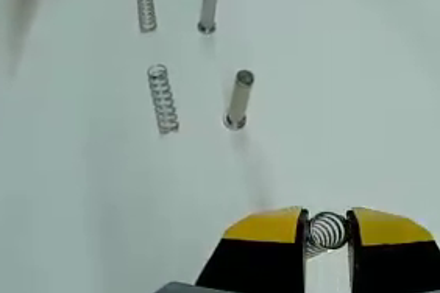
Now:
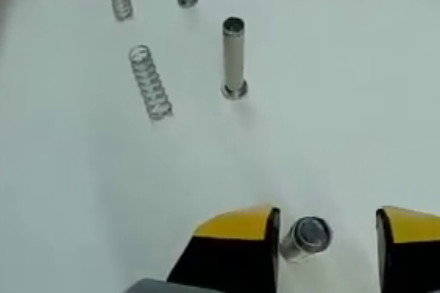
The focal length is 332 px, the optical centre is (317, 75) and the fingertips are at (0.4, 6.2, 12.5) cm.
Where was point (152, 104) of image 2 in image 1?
[162, 119]
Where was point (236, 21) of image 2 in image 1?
[248, 74]
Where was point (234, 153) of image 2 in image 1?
[226, 176]
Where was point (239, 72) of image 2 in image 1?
[241, 110]
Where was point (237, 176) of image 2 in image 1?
[228, 200]
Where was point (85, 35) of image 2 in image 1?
[109, 38]
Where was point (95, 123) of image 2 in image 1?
[109, 125]
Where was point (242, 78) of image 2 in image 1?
[243, 114]
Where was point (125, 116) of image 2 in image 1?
[134, 125]
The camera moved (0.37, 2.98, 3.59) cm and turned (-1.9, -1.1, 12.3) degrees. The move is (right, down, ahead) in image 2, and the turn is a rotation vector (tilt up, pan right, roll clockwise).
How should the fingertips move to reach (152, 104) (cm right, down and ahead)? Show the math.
In image 1: (162, 119)
Lens distortion: too large to triangulate
Depth by eye ~ 19.1 cm
Right of the camera ~ -10.4 cm
Down from the camera ~ 1.9 cm
From the fingertips = (right, down, depth) - fingertips = (-10.4, 1.9, 19.1) - (0.4, 6.2, 12.5) = (-10.8, -4.3, 6.6) cm
Would the fingertips close on that exact spot? no
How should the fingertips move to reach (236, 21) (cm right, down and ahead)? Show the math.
In image 1: (248, 74)
Lens distortion: small
Corrected for the turn = (248, 74) rotated by (1.9, 1.1, -12.3) degrees = (255, 77)
Disparity in y = 77 - 21 = 56 px
Pixels from centre = 77 - 75 = 2 px
Depth = (focal length * move down - pixels from centre * move ahead) / disparity = (332 * 2.98 - 2 * 3.59) / 56 = (989.36 - 7.18) / 56 = 982.18 / 56 = 17.5 cm
Right of the camera ~ -4.4 cm
Down from the camera ~ -3.0 cm
From the fingertips = (right, down, depth) - fingertips = (-4.4, -3.0, 17.5) - (0.4, 6.2, 12.5) = (-4.8, -9.2, 5.0) cm
Would the fingertips close on that exact spot? no
